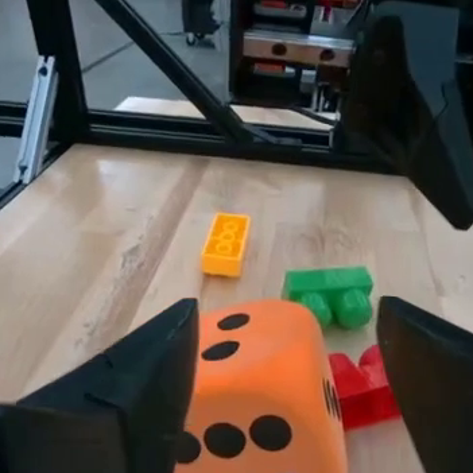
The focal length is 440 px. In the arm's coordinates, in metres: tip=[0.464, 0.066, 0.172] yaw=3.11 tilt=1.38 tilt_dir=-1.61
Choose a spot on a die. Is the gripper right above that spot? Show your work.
Die: pixel (256, 365)
Going straight down, the gripper lands: below the image
Gap right in the image ≈ -0.005 m
Gap up in the image ≈ 0.038 m
Image right, in the arm's axes = (cos(yaw), sin(yaw)) = (cos(3.11), sin(3.11)) = (-1.000, 0.032)
Image up, in the arm's axes = (-sin(yaw), cos(yaw)) = (-0.032, -1.000)
Move = gap right × image right + gap up × image up = -0.005 × (-1.000, 0.032) + 0.038 × (-0.032, -1.000) = (0.004, -0.038) m
Target = tip + move = (0.464, 0.066) + (0.004, -0.038) = (0.468, 0.028) m
Length of the move = √(0.004² + (-0.038)²) = 0.038 m
Lined up (within 0.02 m)? 0.038 ≥ 0.02, so no
